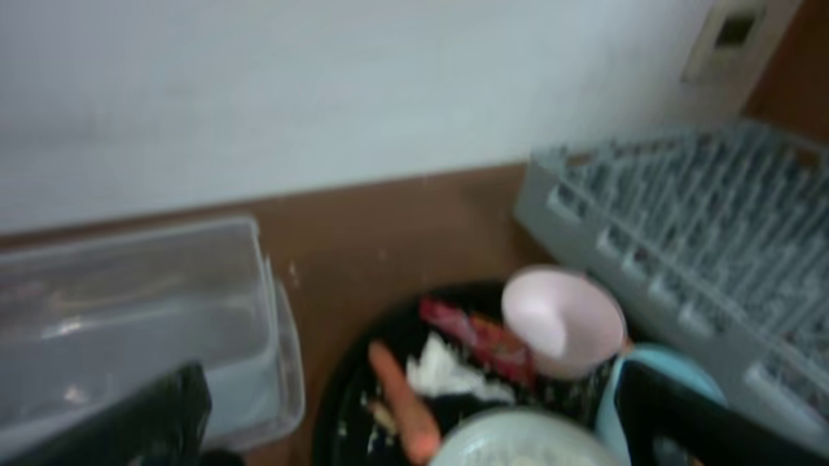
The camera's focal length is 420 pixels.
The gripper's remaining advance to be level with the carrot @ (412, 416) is 178 millimetres.
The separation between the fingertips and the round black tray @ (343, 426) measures 311 millimetres.
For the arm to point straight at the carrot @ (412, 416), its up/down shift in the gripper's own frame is 221 millimetres down.
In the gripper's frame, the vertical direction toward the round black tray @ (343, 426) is down.
